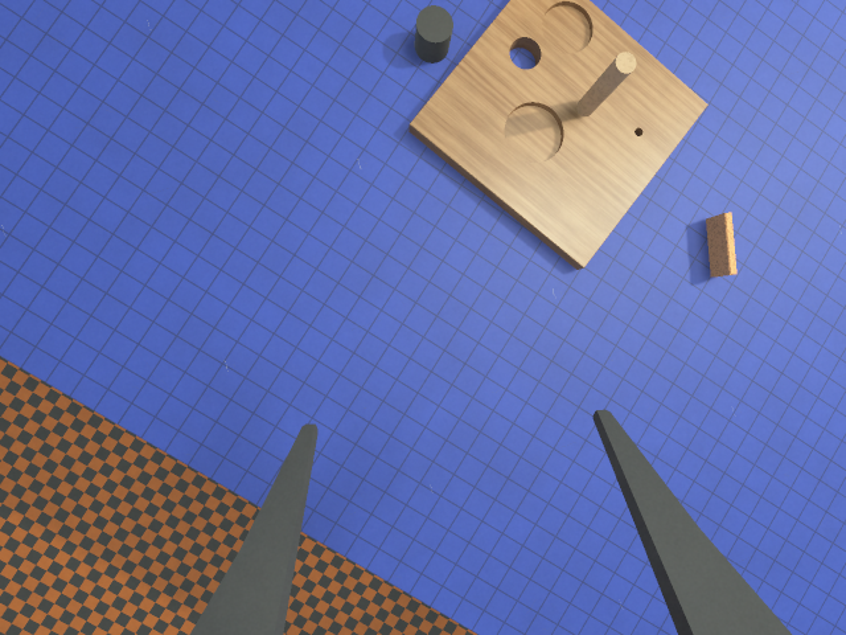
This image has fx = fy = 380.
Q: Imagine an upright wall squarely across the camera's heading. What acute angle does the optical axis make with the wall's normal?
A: 85 degrees
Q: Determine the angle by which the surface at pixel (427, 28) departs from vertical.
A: 89 degrees
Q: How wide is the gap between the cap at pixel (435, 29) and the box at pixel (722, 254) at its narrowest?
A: 29.0 centimetres
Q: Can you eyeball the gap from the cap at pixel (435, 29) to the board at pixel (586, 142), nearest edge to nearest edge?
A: 1.6 centimetres
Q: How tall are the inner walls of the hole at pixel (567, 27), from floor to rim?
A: 0.5 centimetres
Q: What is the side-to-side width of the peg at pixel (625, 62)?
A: 1.6 centimetres
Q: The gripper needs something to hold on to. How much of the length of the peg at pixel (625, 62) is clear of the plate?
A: 6.0 centimetres
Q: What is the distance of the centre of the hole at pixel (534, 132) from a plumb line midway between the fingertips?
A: 22.6 centimetres
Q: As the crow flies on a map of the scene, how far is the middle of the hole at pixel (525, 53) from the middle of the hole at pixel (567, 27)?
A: 4.7 centimetres
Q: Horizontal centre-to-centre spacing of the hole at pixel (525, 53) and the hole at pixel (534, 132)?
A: 7.1 centimetres
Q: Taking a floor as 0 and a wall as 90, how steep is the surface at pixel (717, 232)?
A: 90 degrees
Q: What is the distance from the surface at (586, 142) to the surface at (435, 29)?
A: 16.2 centimetres
